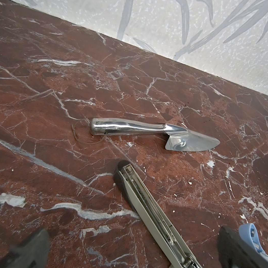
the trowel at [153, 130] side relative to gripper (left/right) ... Right.
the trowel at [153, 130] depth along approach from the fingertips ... 22.1 centimeters.
